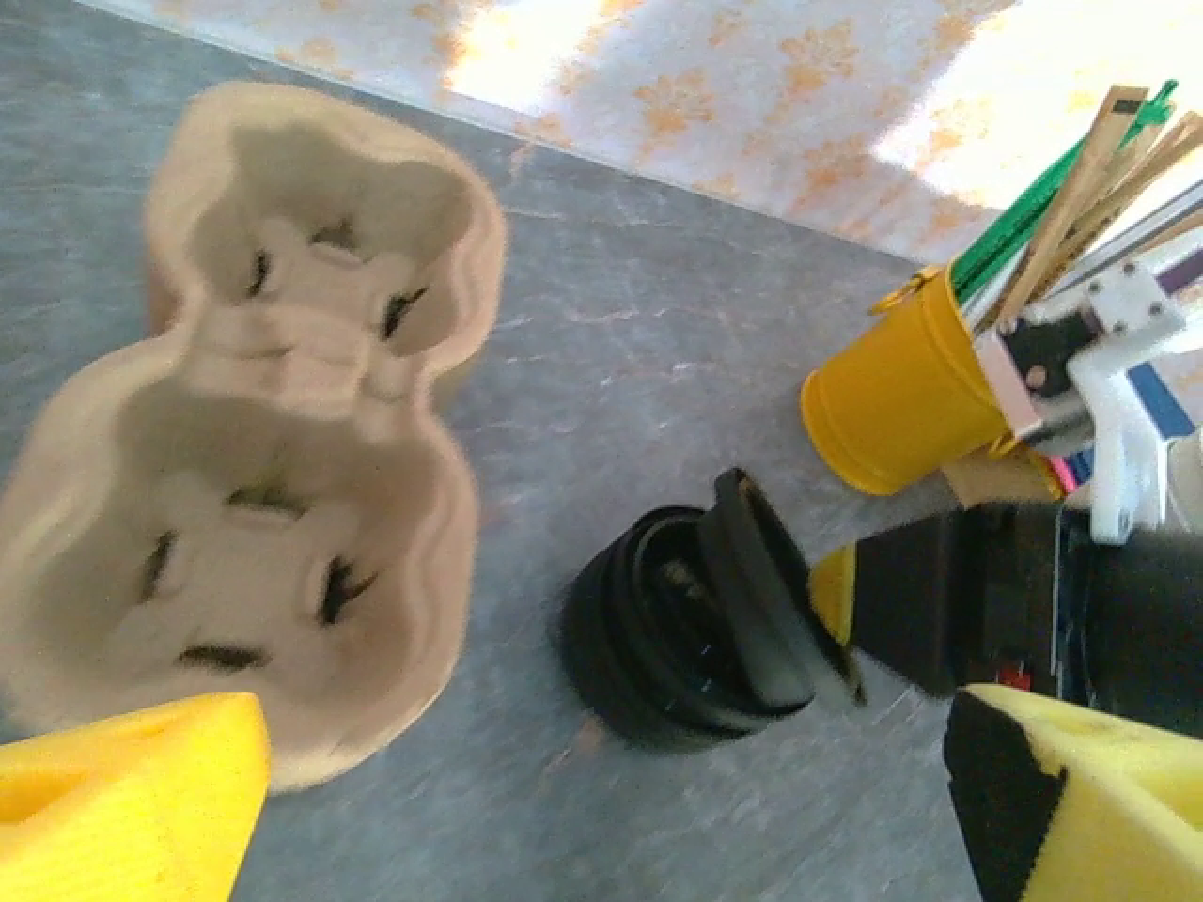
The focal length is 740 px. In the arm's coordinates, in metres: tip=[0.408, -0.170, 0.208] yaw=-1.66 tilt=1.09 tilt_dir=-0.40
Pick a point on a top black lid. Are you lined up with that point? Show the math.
Top black lid: pixel (762, 592)
Going straight down, the gripper lands at: (310, 836)
Error right in the picture: about 0.112 m
Error up in the picture: about 0.070 m
Picture right, in the arm's axes = (cos(yaw), sin(yaw)) = (cos(-1.66), sin(-1.66)) = (-0.089, -0.996)
Picture up, in the arm's axes = (-sin(yaw), cos(yaw)) = (0.996, -0.089)
Move = error right * picture right + error up * picture up = 0.112 * (-0.089, -0.996) + 0.070 * (0.996, -0.089) = (0.060, -0.118) m
Goal = tip + move = (0.408, -0.170) + (0.060, -0.118) = (0.468, -0.288) m
Length of the move = sqrt(0.060^2 + (-0.118)^2) = 0.132 m
Lined up (within 0.02 m)? 0.132 >= 0.02, so no
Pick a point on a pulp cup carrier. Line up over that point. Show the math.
Pulp cup carrier: pixel (264, 470)
Going straight down, the gripper lands at: (310, 836)
Error right in the picture: about -0.043 m
Error up in the picture: about 0.091 m
Picture right, in the arm's axes = (cos(yaw), sin(yaw)) = (cos(-1.66), sin(-1.66)) = (-0.089, -0.996)
Picture up, in the arm's axes = (-sin(yaw), cos(yaw)) = (0.996, -0.089)
Move = error right * picture right + error up * picture up = -0.043 * (-0.089, -0.996) + 0.091 * (0.996, -0.089) = (0.094, 0.035) m
Goal = tip + move = (0.408, -0.170) + (0.094, 0.035) = (0.502, -0.135) m
Length of the move = sqrt(0.094^2 + 0.035^2) = 0.100 m
Lined up already (within 0.02 m)? 0.100 >= 0.02, so no
